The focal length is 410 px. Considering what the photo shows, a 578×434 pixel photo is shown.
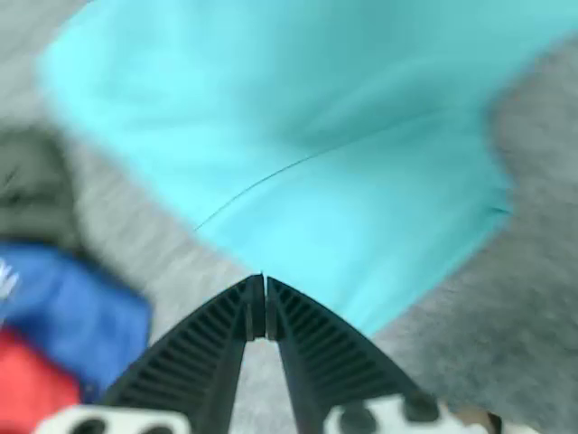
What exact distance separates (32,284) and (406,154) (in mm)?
201

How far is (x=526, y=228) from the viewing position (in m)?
0.194

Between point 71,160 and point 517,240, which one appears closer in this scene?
point 517,240

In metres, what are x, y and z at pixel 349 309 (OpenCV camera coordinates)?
(0.032, 0.048, 0.215)

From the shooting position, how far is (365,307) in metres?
0.213

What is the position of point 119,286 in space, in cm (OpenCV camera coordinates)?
(-9.2, 3.7, 22.3)

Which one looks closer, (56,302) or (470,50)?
(470,50)

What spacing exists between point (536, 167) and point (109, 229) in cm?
22.0

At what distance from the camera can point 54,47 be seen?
0.703 ft

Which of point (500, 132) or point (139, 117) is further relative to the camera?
point (139, 117)

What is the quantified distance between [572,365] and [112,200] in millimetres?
252

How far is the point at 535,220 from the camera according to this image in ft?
0.631

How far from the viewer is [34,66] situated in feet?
0.714

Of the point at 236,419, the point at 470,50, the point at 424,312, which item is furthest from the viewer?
the point at 236,419

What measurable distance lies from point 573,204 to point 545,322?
58 millimetres

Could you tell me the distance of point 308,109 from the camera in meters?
0.200

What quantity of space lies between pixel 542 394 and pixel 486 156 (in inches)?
4.83

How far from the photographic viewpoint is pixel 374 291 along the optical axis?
21.1 centimetres

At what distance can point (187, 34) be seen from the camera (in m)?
0.202

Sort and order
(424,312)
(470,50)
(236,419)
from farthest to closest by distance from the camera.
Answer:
(236,419), (424,312), (470,50)

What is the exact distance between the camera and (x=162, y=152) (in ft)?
0.708

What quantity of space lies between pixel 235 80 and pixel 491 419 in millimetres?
214

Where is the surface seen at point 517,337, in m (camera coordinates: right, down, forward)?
(0.114, 0.059, 0.203)
